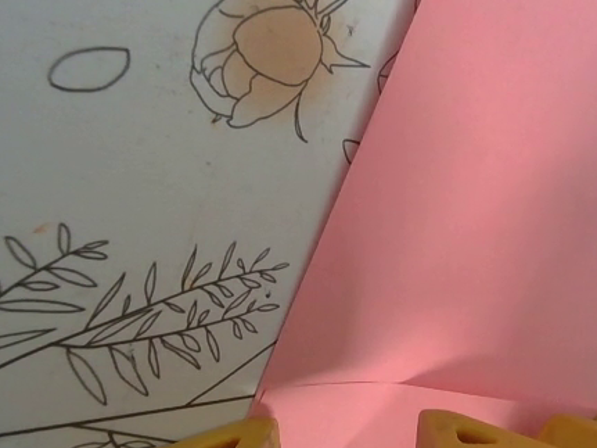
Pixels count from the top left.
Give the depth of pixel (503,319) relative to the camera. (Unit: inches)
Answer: 5.2
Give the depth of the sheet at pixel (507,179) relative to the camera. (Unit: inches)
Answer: 4.5
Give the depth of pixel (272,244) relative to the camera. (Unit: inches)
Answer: 3.1
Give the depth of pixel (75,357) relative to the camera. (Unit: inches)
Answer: 2.6
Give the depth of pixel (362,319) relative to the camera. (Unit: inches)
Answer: 3.8
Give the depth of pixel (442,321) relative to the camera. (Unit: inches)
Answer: 4.5
